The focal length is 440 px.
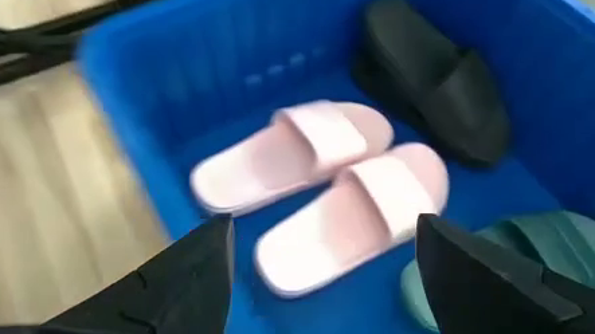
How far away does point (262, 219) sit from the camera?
512 mm

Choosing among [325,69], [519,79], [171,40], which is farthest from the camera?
[325,69]

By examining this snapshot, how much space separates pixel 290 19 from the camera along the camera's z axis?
0.50 meters

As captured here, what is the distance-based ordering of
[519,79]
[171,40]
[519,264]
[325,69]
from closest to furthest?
[519,264] < [171,40] < [519,79] < [325,69]

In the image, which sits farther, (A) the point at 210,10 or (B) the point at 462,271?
(A) the point at 210,10

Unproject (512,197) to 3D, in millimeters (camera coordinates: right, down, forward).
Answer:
(265, 38, 540)

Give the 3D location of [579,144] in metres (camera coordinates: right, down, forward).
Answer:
(0.311, -0.025, 0.479)

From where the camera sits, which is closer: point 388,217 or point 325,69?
point 388,217

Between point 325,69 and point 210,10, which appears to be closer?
point 210,10

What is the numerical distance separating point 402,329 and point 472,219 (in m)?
0.16

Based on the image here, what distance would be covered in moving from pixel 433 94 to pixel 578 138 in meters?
0.16

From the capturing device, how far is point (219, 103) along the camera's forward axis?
0.54 meters

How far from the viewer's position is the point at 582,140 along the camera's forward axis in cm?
47.5

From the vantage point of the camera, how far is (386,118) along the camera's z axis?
0.56 m

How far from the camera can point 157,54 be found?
424 mm

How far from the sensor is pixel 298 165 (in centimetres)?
51.2

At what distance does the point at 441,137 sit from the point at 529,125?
106 mm

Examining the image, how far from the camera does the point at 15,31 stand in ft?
1.88

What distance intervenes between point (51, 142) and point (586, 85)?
62.6cm

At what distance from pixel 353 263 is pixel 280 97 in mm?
250

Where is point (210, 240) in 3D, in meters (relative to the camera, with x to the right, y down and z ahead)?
(-0.017, 0.015, 0.088)

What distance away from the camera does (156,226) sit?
50.6 cm

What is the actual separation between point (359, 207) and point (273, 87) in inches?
7.89
